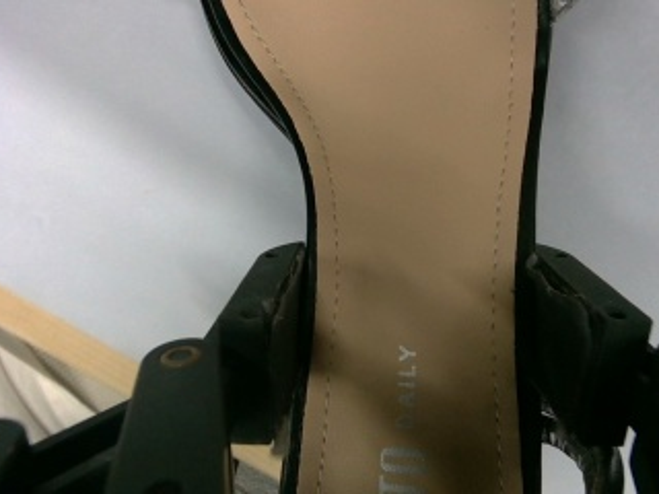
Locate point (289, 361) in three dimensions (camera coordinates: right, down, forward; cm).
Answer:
(-0.7, 2.1, 8.3)

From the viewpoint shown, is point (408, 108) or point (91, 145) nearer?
point (408, 108)

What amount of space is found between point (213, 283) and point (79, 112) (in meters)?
0.067

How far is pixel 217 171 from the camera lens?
14.6 cm

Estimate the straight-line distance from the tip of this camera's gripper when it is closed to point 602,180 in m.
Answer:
0.073

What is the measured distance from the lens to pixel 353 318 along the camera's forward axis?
0.087 metres

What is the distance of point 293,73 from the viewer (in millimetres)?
90

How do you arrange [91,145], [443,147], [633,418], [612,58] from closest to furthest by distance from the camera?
[633,418] < [443,147] < [612,58] < [91,145]

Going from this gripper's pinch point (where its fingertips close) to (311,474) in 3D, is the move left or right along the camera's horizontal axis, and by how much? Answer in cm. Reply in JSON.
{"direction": "left", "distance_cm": 2.2}

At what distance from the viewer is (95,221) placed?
156mm

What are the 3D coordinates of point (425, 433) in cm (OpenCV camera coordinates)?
(1.8, 3.5, 8.2)

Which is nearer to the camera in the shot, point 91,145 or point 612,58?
point 612,58

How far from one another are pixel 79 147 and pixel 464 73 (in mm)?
123

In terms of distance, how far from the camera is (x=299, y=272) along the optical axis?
91 millimetres

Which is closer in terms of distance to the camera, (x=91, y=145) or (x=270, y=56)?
(x=270, y=56)

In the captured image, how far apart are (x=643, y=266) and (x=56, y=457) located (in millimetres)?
157

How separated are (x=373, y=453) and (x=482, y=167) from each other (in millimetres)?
59

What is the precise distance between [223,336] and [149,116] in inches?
3.86

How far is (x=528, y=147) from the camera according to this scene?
87 millimetres

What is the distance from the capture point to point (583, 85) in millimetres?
123

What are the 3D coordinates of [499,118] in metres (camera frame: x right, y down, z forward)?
(0.034, -0.026, 0.086)

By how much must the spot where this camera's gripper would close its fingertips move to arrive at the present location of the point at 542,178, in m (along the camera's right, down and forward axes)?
(0.047, -0.028, 0.021)

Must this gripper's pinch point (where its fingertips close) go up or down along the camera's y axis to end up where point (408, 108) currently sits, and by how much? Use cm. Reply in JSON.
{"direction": "up", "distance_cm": 3.4}

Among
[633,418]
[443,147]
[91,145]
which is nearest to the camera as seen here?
[633,418]

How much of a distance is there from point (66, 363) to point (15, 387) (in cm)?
2.6

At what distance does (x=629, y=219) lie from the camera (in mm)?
132

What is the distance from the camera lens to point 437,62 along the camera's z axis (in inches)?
3.44
